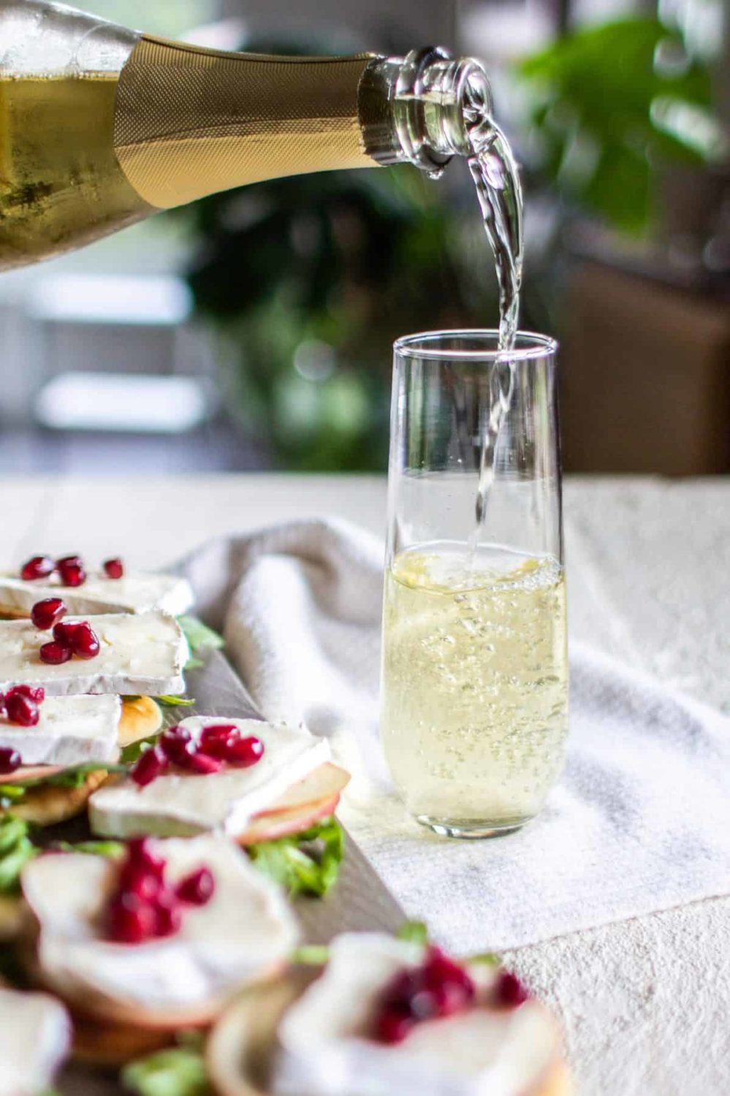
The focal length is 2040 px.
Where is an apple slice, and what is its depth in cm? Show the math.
Pixel: (298, 806)
Opposite edges: (240, 844), (348, 773)
Size in the image = sqrt((348 - 240)^2 + (844 - 773)^2) = 129 px
True size: about 3.4 cm
Depth = focal length * true size / size in the image = 2040 * 3.4 / 129 = 53.8 cm
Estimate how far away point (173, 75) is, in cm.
61.6
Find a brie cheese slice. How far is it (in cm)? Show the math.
Pixel: (169, 960)
Opposite edges: (42, 929), (296, 929)
Size in the image = 296 - 42 = 254 px
True size: about 5.7 cm
Depth = focal length * true size / size in the image = 2040 * 5.7 / 254 = 45.8 cm
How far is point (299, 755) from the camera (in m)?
0.541
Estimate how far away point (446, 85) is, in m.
0.567
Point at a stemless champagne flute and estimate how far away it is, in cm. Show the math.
Pixel: (473, 581)
Opposite edges: (473, 331), (473, 835)
Size in the image = 835 - 331 = 504 px
True size: about 14.3 cm
Depth = focal length * true size / size in the image = 2040 * 14.3 / 504 = 57.9 cm
